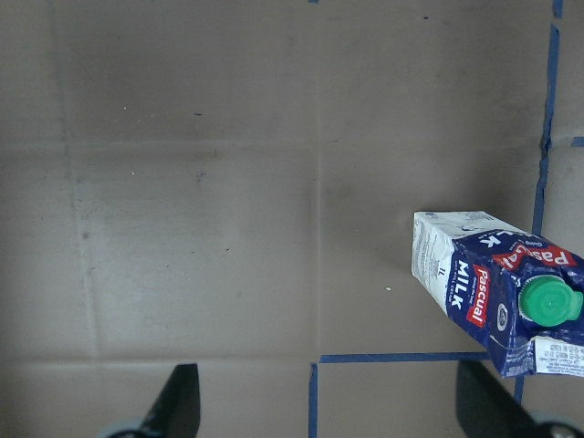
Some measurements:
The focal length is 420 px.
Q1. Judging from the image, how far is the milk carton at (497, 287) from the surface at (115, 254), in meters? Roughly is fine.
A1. Around 0.36 meters, point to point.

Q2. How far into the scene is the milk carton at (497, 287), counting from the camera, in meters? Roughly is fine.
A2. Estimated at 0.28 meters.

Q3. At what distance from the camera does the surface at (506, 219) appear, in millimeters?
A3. Roughly 446 millimeters.

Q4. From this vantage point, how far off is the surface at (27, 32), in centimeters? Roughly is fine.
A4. About 40 centimeters from the camera.

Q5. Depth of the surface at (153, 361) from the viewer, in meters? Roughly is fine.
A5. I'd say 0.47 meters.

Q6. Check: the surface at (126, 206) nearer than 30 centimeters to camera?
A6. No.

